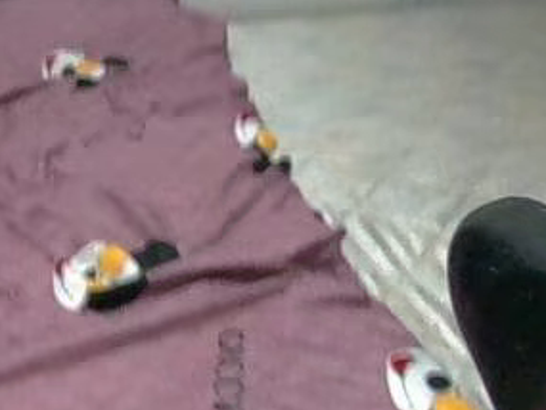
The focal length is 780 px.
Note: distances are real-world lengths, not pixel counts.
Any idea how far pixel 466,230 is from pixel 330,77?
1120 mm
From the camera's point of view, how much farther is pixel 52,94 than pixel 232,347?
393 mm
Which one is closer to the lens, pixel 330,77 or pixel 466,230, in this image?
pixel 466,230
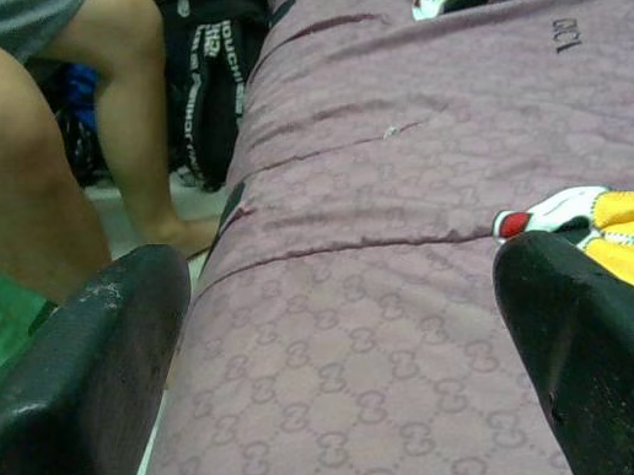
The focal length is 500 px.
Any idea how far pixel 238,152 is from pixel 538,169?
287 mm
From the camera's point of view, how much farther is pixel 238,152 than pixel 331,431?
287 mm
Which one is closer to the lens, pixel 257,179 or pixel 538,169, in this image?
pixel 538,169
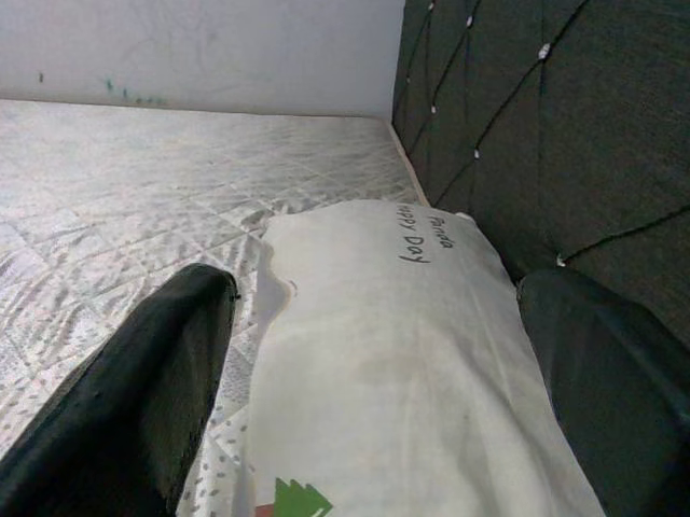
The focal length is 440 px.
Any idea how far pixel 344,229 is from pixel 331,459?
292 mm
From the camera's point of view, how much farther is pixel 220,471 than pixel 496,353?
85 mm
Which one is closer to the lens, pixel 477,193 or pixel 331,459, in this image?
pixel 331,459
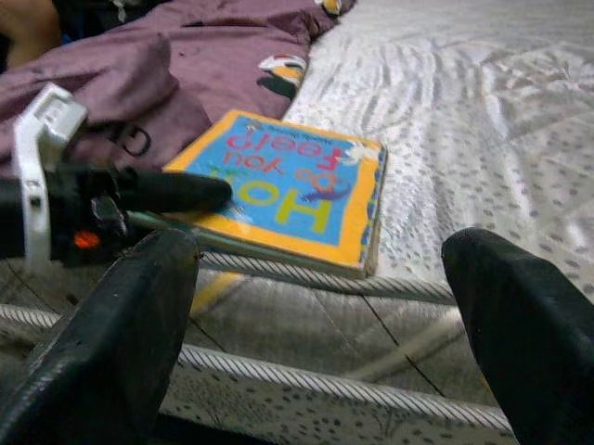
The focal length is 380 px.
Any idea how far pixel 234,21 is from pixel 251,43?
92 mm
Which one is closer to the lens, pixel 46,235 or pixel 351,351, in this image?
pixel 46,235
